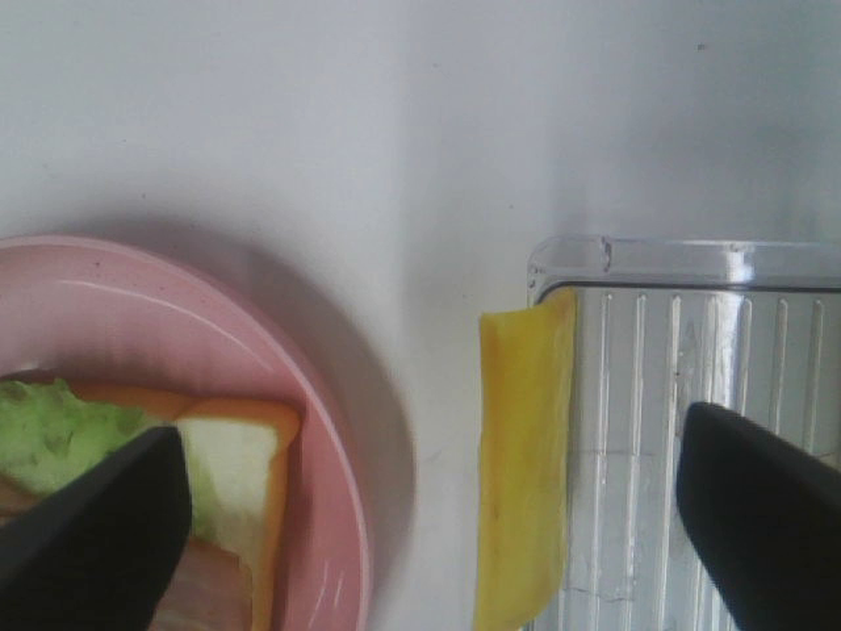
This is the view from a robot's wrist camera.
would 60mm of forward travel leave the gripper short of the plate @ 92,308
yep
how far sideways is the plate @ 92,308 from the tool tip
Measured sideways from the fingers, the position of the plate @ 92,308 is 11.4cm left.
